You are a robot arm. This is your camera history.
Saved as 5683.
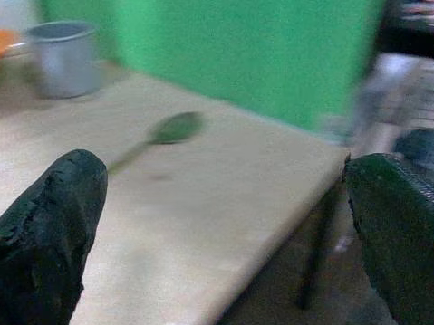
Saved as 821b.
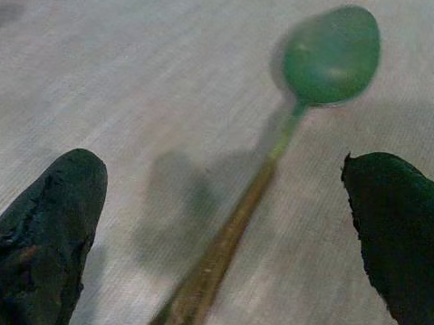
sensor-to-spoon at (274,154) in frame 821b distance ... 0.140 m.
